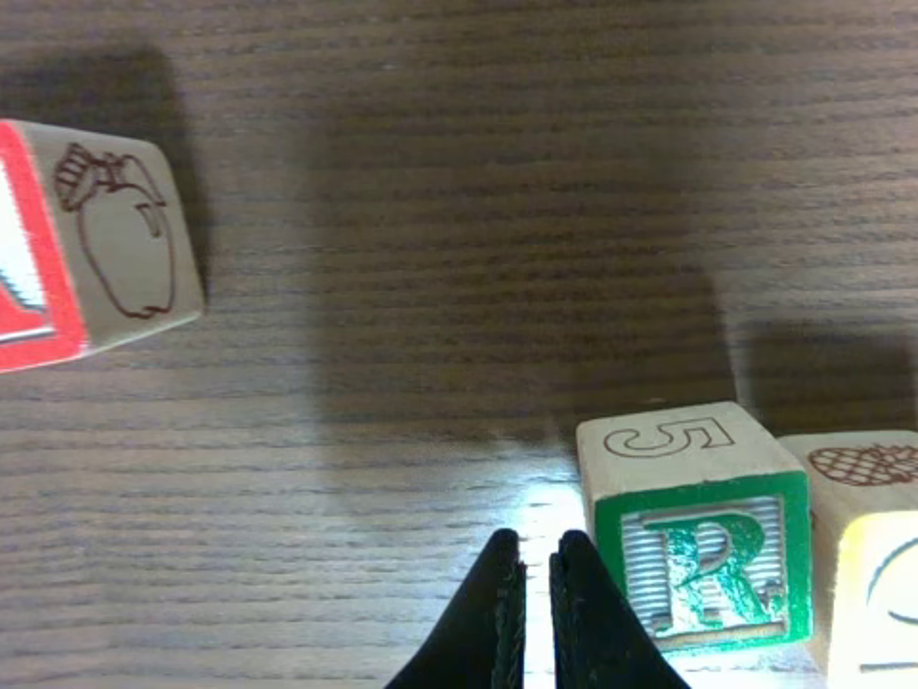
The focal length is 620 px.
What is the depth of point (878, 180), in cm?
10.5
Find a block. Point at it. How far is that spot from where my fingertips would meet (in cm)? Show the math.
Where the fingertips would meet: at (526, 566), depth ≈ 9.5 cm
Block: at (54, 251), depth ≈ 7.7 cm
Ahead = object depth − fingertip depth = 7.7 − 9.5 = -1.8 cm
Right of the fingertips ≈ -5.9 cm
Down from the fingertips ≈ -4.5 cm
Total distance = √(ahead² + right² + down²) = √((-1.8)² + (-5.9)² + (-4.5)²) = 7.6 cm
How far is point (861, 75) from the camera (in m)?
0.102
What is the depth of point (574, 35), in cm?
10.0
